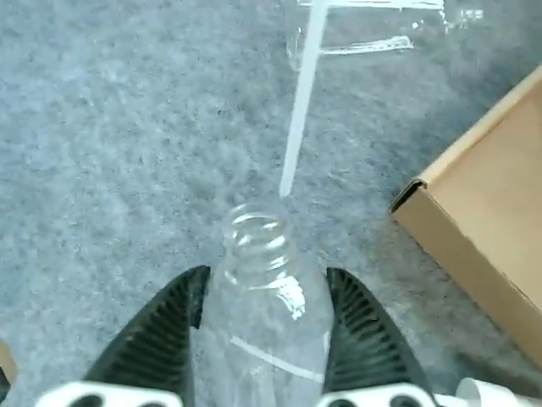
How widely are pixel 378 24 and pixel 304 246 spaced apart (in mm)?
156

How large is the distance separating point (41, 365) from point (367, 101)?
0.703ft

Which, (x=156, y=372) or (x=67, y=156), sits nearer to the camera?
(x=156, y=372)

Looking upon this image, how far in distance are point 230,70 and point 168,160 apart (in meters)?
0.068

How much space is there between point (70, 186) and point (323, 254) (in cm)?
13.6

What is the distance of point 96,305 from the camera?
0.592 ft

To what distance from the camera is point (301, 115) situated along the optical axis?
0.728 feet

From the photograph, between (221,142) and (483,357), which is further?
(221,142)

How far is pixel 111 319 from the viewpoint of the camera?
0.587 ft

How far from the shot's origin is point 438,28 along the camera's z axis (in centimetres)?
24.8

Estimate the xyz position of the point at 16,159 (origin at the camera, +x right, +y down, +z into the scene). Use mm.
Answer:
(-140, -23, 204)

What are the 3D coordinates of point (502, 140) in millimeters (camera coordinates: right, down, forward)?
(128, -37, 220)

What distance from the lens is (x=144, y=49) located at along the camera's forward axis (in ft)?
0.761

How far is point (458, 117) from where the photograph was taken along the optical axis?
0.226m

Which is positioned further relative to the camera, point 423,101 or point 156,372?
point 423,101

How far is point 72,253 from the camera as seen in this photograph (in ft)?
0.618

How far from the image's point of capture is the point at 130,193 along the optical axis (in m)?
0.200
